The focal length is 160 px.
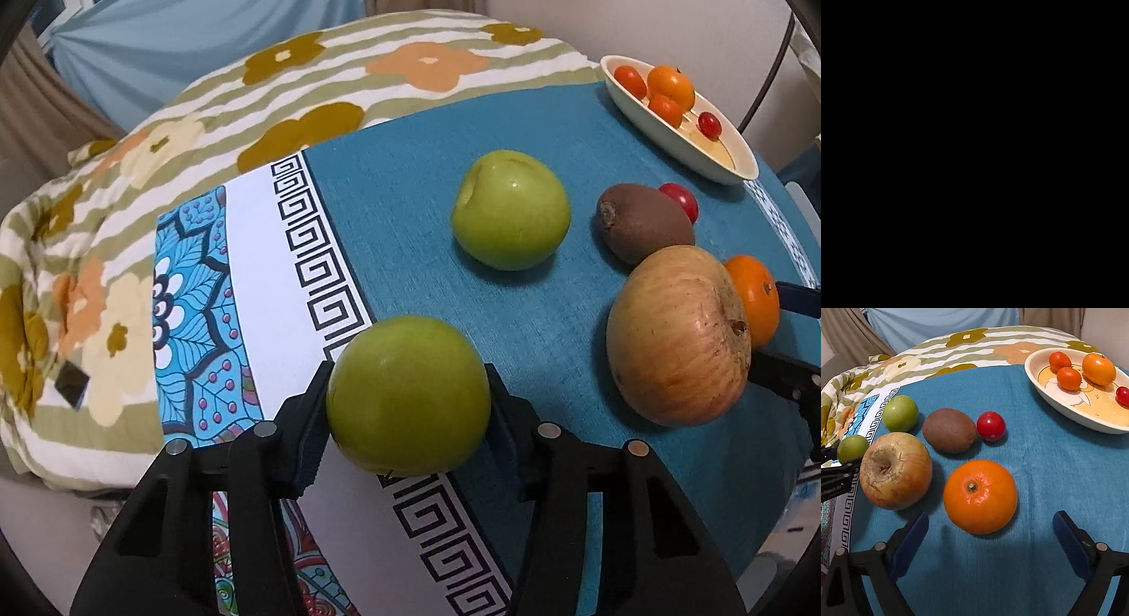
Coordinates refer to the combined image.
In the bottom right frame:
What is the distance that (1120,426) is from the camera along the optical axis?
4.26 inches

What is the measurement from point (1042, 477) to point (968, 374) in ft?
0.735

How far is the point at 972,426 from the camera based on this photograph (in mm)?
156

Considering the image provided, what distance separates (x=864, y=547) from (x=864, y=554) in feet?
0.445

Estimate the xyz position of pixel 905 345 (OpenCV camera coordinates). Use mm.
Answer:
(-691, -1115, 1133)

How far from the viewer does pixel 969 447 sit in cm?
15.7

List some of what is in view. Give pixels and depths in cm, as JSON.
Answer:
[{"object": "large reddish apple", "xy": [896, 470], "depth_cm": 11.4}, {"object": "orange", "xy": [980, 496], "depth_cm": 10.2}, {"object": "cherry tomato", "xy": [990, 425], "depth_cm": 15.2}, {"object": "cream oval dish", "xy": [1089, 420], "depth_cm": 12.3}, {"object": "blue tablecloth", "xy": [1068, 478], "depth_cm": 13.4}, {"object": "kiwi", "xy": [949, 430], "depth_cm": 15.1}]

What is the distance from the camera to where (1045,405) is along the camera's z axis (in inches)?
7.16

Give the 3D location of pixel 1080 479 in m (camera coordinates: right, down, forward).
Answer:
(0.102, 0.016, 0.130)

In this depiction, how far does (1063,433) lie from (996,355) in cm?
64.7

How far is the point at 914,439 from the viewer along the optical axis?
133mm

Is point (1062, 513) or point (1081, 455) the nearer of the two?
point (1062, 513)

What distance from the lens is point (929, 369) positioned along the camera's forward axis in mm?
686

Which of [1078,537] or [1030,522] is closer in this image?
[1078,537]

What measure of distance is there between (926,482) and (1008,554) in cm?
9.2

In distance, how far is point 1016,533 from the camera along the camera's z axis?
12.2 centimetres

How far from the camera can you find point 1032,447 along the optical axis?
15.8 centimetres
